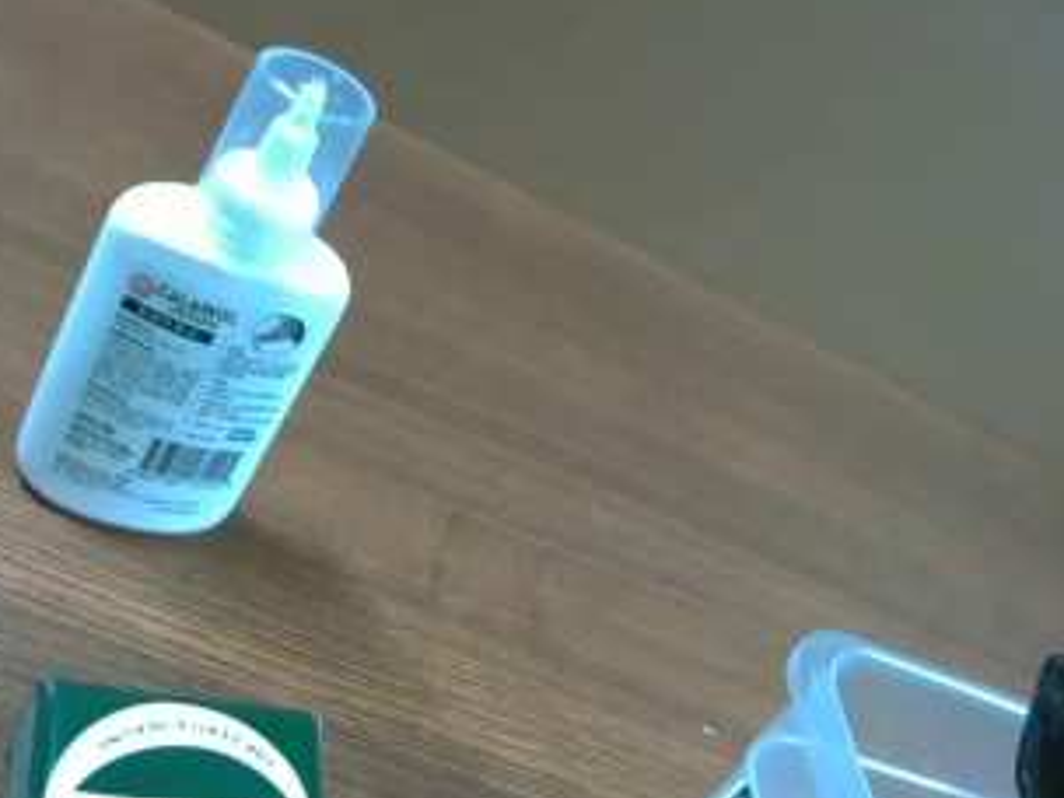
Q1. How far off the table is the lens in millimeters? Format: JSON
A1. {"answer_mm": 245}

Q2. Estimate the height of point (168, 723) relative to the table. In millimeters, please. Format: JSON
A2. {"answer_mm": 28}

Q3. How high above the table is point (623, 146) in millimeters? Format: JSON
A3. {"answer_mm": 49}

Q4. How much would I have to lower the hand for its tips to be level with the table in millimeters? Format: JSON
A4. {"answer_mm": 174}

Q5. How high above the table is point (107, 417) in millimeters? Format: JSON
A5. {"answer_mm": 38}

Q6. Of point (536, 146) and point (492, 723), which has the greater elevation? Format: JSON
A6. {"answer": "point (536, 146)"}

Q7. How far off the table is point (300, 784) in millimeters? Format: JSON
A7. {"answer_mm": 29}

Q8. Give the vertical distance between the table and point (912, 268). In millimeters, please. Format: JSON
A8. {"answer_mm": 68}

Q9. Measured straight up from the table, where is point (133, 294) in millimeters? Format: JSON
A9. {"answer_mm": 76}

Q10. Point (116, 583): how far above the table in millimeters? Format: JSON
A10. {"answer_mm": 0}

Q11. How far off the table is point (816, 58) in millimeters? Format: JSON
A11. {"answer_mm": 141}

